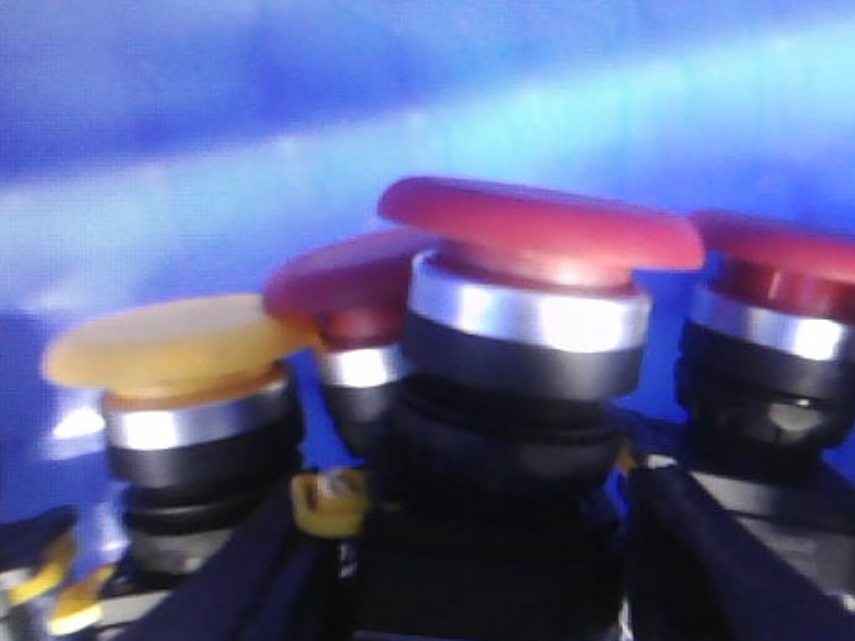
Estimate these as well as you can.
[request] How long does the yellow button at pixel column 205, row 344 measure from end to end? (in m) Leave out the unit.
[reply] 0.04
